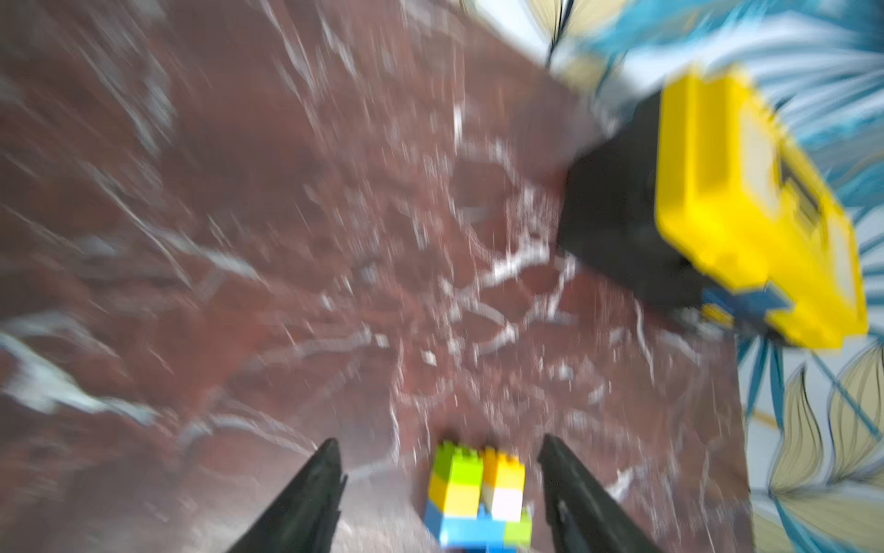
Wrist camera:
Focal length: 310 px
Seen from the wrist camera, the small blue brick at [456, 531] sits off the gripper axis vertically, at 7.9 inches down.
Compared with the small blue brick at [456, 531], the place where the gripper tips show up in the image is higher.
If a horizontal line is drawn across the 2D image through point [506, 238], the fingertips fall below it.
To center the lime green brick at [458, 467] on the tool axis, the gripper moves 0.6 inches to the right and 6.5 inches down.
